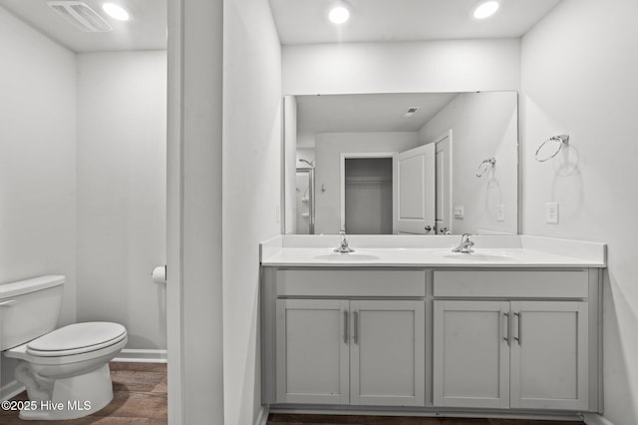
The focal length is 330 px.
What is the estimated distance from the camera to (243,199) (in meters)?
1.41

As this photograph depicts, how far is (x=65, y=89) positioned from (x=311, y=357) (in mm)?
1827

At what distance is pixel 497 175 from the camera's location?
2283 millimetres

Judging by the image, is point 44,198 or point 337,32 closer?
point 44,198

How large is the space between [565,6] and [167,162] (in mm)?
2301

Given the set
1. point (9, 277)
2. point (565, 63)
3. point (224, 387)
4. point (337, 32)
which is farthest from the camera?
point (337, 32)

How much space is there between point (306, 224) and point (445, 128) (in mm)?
1190

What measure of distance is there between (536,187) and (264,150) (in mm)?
1742

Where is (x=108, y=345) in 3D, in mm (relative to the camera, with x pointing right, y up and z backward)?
(-1052, -664, -1648)

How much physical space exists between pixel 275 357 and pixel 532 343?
1.31m

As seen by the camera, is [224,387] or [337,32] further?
[337,32]

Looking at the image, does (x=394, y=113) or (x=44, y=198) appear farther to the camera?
(x=394, y=113)

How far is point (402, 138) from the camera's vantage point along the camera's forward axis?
7.72ft

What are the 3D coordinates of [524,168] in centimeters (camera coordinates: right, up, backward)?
(140, 30, -225)

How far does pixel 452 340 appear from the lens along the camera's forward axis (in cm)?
169

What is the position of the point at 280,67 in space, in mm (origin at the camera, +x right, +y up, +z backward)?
(-271, 1025, -2334)

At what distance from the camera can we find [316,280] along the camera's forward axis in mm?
1726

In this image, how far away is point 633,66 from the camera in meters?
1.49

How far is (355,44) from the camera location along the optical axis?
2348 millimetres

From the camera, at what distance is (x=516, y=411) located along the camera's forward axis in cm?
173

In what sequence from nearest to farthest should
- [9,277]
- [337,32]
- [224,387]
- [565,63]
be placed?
[224,387], [9,277], [565,63], [337,32]

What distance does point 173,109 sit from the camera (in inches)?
44.0

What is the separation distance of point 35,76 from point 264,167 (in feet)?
3.57
